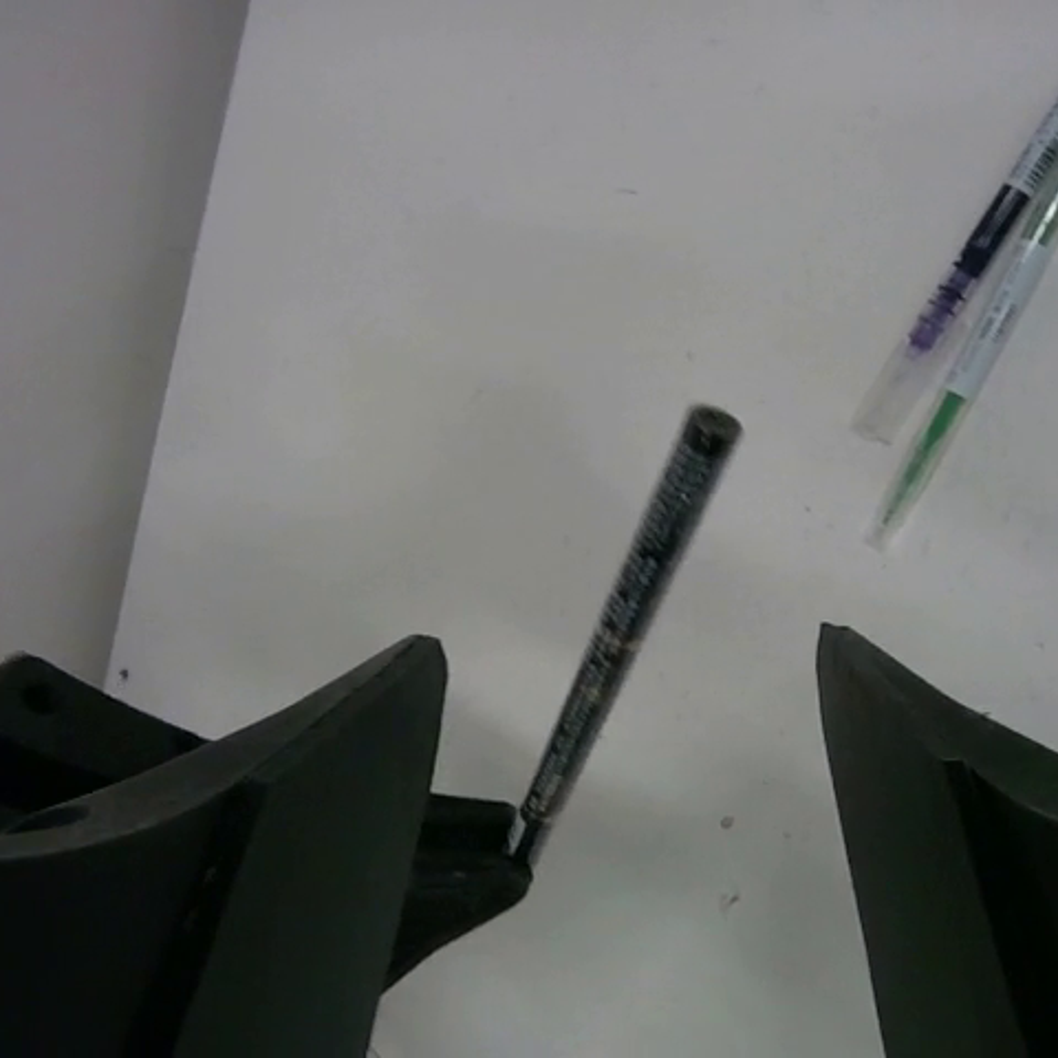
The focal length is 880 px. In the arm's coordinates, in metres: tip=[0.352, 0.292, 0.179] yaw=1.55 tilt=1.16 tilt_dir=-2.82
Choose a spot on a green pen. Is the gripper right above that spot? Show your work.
Green pen: at (1050, 214)
Where the gripper would land: (950, 661)
Offset right in the picture ≈ 0.043 m
Offset up in the picture ≈ 0.128 m
Picture right, in the arm's axes = (cos(yaw), sin(yaw)) = (cos(1.55), sin(1.55)) = (0.021, 1.000)
Picture up, in the arm's axes = (-sin(yaw), cos(yaw)) = (-1.000, 0.021)
Move = offset right × picture right + offset up × picture up = 0.043 × (0.021, 1.000) + 0.128 × (-1.000, 0.021) = (-0.127, 0.046) m
Goal = tip + move = (0.352, 0.292) + (-0.127, 0.046) = (0.225, 0.338) m
Distance to move = √((-0.127)² + 0.046²) = 0.135 m
Lined up (within 0.02 m)? 0.135 ≥ 0.02, so no
